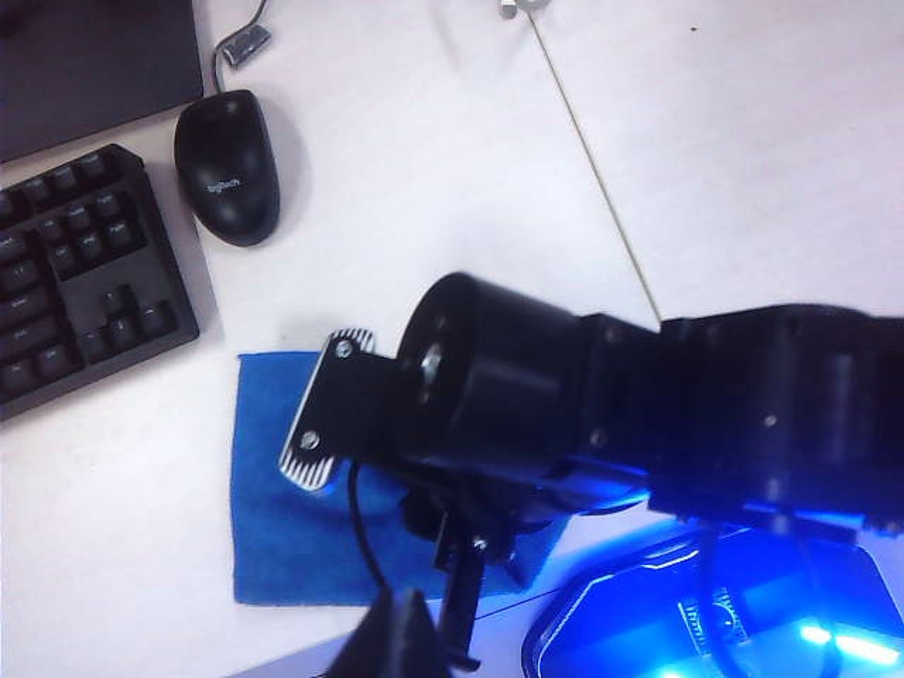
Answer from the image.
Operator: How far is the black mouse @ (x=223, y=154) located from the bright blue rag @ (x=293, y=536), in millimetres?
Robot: 242 millimetres
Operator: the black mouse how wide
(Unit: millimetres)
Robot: 60 millimetres
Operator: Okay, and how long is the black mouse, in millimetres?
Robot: 103 millimetres
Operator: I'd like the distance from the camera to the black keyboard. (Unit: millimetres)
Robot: 403 millimetres
